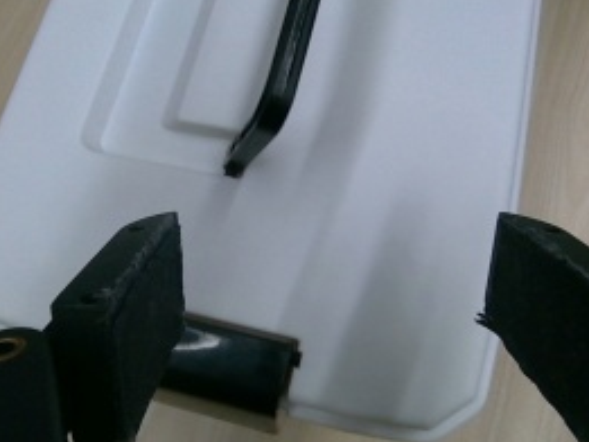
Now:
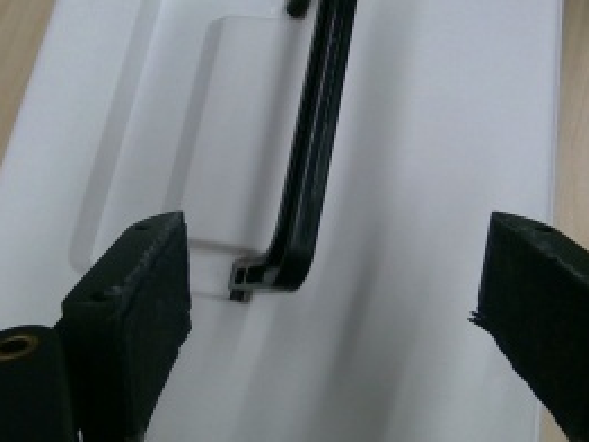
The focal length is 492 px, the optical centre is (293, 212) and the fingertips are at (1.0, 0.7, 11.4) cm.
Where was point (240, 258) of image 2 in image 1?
[234, 140]
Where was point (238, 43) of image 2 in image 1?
out of view
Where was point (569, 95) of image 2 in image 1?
[567, 63]
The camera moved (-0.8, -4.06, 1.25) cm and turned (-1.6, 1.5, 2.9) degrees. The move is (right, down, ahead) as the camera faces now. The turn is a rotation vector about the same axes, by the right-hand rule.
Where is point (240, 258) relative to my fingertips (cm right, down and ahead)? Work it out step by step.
Match in image 1: (234, 140)
Lens distortion: small
With the camera's turn undone = (234, 140) rotated by (1.6, -1.5, -2.9) degrees = (217, 129)
Disparity in y = 129 - 258 = -129 px
Pixels from centre = 129 - 212 = -83 px
Depth = (focal length * move down - pixels from centre * move ahead) / disparity = (492 * (-4.06) - (-83) * 1.25) / (-129) = (-1997.52 - (-103.75)) / (-129) = -1893.77 / (-129) = 14.7 cm
Right of the camera = (x - centre x) * depth / focal length = (240 - 293) * 14.7 / 492 = -1.6 cm
Down from the camera = (y - centre y) * depth / focal length = (258 - 212) * 14.7 / 492 = 1.4 cm
Offset = (right, down, depth) - fingertips = (-1.6, 1.4, 14.7) - (1.0, 0.7, 11.4) = (-2.6, 0.7, 3.3) cm
Between the fingers? no
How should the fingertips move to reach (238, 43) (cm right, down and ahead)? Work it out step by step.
Match in image 1: out of view, so can't triangulate
Depth by eye ~ 17.2 cm
Right of the camera = (x - centre x) * depth / focal length = (238 - 293) * 17.2 / 492 = -1.9 cm
Down from the camera = (y - centre y) * depth / focal length = (43 - 212) * 17.2 / 492 = -5.9 cm
Offset = (right, down, depth) - fingertips = (-1.9, -5.9, 17.2) - (1.0, 0.7, 11.4) = (-2.9, -6.6, 5.8) cm
Between the fingers? no
